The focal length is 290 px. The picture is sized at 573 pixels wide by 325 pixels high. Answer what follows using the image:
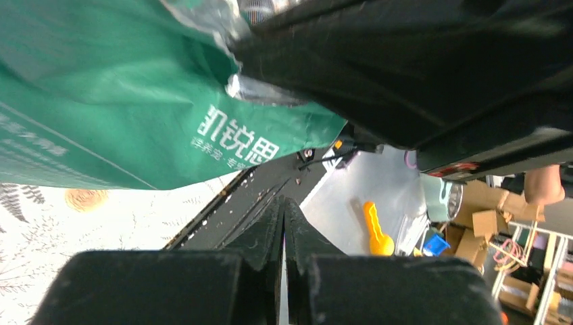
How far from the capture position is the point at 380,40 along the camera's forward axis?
0.270ft

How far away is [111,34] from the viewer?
0.09m

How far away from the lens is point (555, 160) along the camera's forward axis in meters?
0.09

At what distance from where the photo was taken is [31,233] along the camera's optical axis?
293 millimetres

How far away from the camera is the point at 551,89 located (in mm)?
71

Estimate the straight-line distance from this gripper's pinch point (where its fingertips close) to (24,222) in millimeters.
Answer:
299

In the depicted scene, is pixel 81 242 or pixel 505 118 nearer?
pixel 505 118

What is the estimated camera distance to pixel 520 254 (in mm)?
3296

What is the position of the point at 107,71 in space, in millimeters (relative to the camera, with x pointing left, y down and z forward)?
(60, -31, 95)

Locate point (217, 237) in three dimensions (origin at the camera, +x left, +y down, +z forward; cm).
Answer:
(10.5, 10.8, 43.5)

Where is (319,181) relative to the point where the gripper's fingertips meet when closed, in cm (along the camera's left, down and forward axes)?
(-6.2, 1.2, 41.1)

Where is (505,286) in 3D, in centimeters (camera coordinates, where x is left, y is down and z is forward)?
(-238.6, 132.9, 315.5)

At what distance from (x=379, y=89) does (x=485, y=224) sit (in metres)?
3.50

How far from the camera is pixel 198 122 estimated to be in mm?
113

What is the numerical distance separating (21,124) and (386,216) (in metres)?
0.75

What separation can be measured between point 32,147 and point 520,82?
0.516 feet

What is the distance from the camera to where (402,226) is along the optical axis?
2.647ft

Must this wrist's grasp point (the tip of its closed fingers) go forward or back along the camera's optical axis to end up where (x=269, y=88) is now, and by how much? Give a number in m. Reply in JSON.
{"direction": "back", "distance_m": 0.033}

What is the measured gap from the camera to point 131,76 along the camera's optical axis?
0.319ft

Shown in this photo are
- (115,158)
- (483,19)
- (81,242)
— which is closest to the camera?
(483,19)

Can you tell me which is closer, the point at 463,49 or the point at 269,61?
the point at 463,49

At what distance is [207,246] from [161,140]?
34.5cm

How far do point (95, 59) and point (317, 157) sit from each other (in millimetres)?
466

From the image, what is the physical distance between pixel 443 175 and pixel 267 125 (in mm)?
74

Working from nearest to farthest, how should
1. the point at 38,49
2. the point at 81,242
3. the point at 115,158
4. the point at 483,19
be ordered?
the point at 483,19 → the point at 38,49 → the point at 115,158 → the point at 81,242

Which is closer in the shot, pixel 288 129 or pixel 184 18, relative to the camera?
pixel 184 18

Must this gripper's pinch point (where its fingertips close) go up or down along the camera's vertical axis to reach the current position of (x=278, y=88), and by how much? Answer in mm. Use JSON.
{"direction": "up", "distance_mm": 50}
